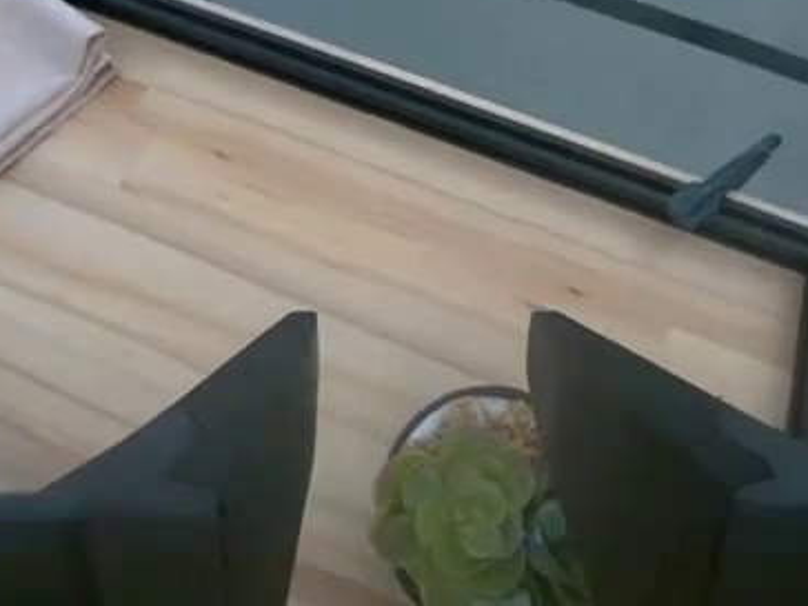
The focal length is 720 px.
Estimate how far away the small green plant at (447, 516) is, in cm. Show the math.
True size: about 5.7 cm
Edge pixels: (378, 516), (524, 516)
Size in pixels = 524 - 378 = 146 px
Depth = focal length * true size / size in pixels = 720 * 5.7 / 146 = 28.1 cm
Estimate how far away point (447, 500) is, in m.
0.28
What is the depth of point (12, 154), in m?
0.43
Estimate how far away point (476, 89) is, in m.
1.51
